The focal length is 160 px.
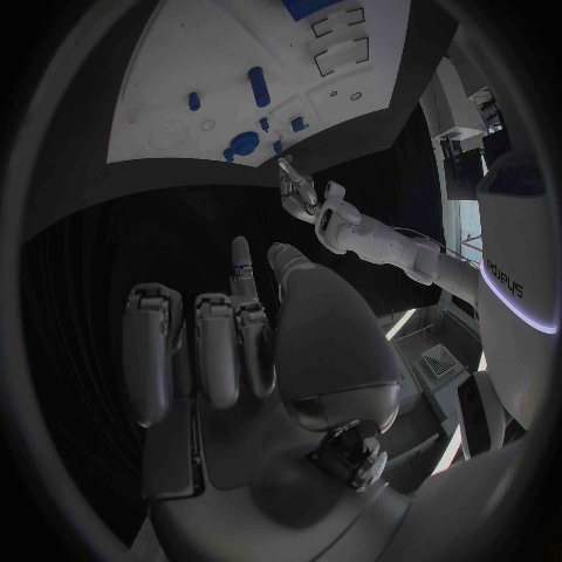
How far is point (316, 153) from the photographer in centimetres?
47.7

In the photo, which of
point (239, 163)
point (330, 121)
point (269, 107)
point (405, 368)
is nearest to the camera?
point (269, 107)

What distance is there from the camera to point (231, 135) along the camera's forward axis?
0.242 m

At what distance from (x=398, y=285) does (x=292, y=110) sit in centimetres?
141.4

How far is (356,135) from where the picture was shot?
0.370 meters

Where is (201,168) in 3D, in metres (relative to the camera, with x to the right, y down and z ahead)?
(-0.179, -0.215, 0.315)

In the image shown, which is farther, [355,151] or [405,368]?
[405,368]

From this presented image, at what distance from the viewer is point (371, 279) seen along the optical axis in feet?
3.747

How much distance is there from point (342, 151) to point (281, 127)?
14.31 inches

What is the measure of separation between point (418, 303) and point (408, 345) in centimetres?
164.3

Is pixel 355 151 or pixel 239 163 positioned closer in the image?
pixel 239 163

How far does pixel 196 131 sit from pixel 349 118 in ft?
1.088

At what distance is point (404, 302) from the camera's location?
1187mm

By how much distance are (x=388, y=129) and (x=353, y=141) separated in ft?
0.406

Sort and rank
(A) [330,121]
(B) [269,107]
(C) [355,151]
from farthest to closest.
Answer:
(C) [355,151] → (A) [330,121] → (B) [269,107]

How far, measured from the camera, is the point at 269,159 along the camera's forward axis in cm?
42.6

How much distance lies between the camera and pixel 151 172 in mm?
223

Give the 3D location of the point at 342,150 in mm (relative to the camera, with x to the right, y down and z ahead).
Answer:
(245, -389, 483)

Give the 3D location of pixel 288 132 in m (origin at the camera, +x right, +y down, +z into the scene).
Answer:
(0.027, -0.270, 0.299)

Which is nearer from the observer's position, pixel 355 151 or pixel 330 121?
pixel 330 121

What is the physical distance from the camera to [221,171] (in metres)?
0.383

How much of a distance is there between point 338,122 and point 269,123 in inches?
6.96

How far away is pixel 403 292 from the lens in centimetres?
115.4
